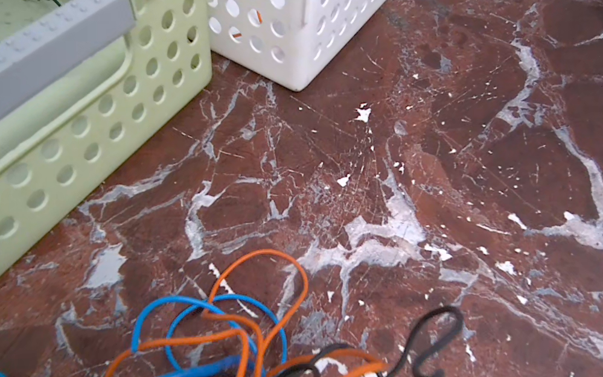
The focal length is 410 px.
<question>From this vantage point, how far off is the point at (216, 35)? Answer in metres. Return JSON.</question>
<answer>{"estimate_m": 0.250}</answer>
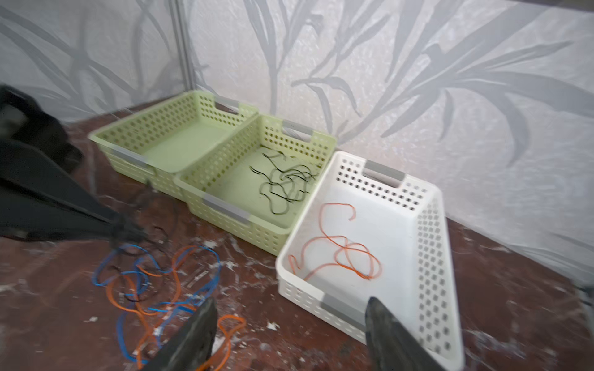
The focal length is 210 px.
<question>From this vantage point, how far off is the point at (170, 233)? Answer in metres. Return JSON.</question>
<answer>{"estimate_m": 0.360}</answer>
